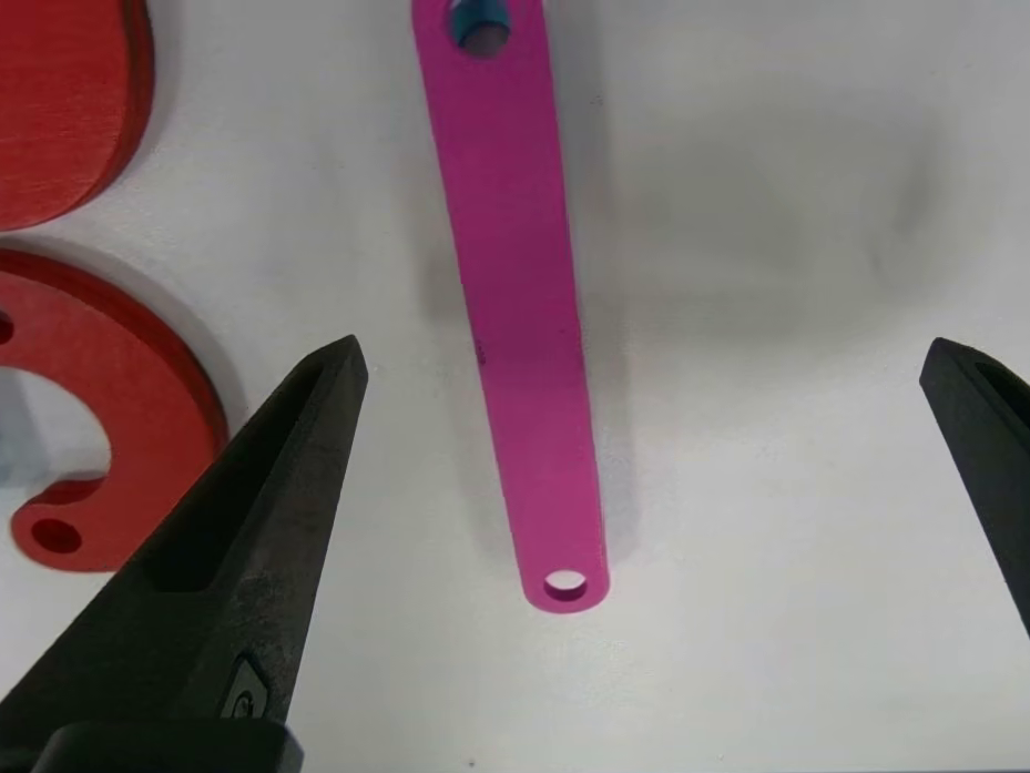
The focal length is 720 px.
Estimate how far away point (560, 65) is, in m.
0.12
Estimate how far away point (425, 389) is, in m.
0.15
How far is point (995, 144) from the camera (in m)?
0.13
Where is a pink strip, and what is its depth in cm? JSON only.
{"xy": [515, 309], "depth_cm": 12.8}
